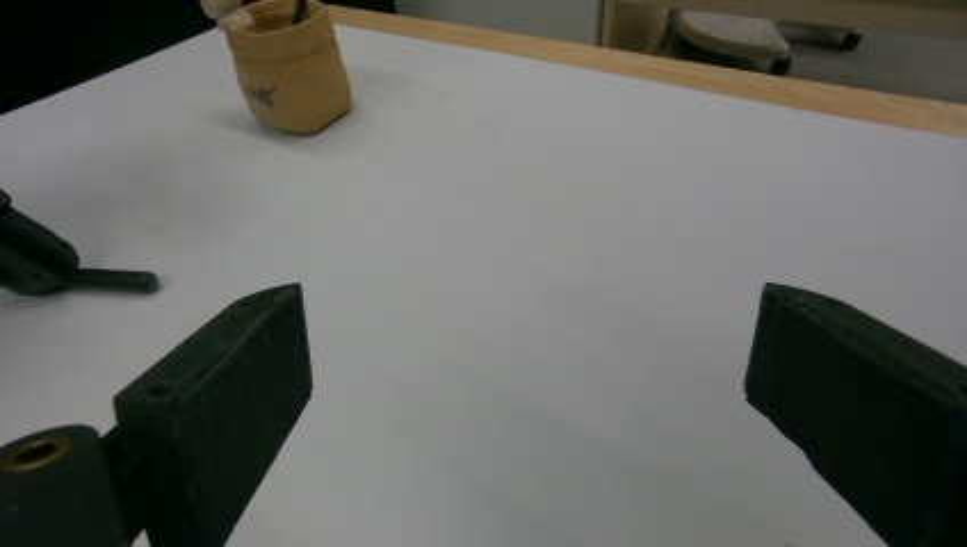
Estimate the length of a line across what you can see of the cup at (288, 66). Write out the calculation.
True size ≈ 7.7 cm
Edges: (237, 80), (339, 53)
Size in pixels = √((339 − 237)² + (80 − 53)²) = 106 px
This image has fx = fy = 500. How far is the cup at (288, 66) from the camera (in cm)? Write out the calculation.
Distance from the camera = focal length × true size ÷ size in pixels = 500 × 7.7 ÷ 106 = 36.3 cm
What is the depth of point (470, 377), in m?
0.218
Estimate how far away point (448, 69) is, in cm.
44.4
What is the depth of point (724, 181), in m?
0.300
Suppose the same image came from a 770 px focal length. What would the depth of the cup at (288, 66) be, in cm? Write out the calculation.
Distance from the camera = focal length × true size ÷ size in pixels = 770 × 7.7 ÷ 106 = 55.9 cm
